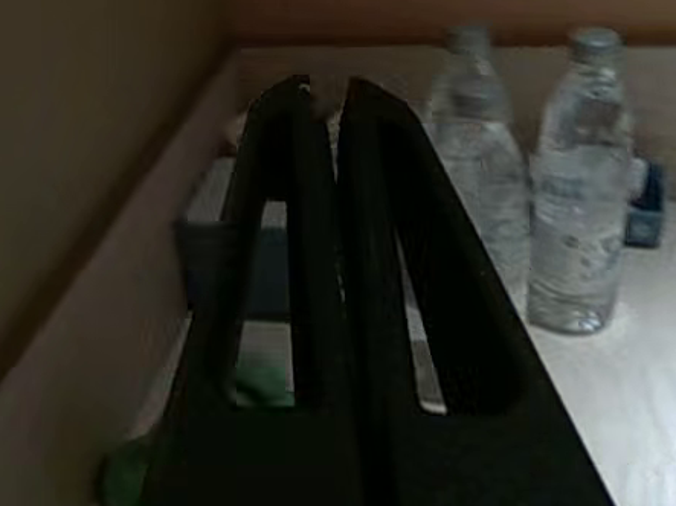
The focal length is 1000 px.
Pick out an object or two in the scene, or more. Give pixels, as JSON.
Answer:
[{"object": "cloth", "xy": [125, 486]}]

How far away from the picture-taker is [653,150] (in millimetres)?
907

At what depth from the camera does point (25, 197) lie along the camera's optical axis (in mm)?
561

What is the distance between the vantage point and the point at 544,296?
0.771 metres

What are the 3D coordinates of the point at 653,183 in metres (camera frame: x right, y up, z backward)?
(0.270, 0.062, -0.883)

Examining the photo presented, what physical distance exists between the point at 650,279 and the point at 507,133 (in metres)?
0.274

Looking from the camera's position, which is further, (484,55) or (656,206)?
(656,206)

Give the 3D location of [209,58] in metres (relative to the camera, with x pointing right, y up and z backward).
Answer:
(-0.116, 0.176, -0.877)

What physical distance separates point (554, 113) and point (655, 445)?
9.10 inches

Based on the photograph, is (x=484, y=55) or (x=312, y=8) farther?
(x=312, y=8)

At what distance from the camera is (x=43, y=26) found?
564mm

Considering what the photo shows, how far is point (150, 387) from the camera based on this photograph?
75.2 cm

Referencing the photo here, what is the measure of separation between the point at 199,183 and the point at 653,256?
0.387 m

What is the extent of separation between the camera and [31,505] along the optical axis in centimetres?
57.0

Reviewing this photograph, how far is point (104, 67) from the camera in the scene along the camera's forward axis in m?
0.655

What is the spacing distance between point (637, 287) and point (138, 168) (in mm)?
411

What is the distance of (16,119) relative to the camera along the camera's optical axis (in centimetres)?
54.3
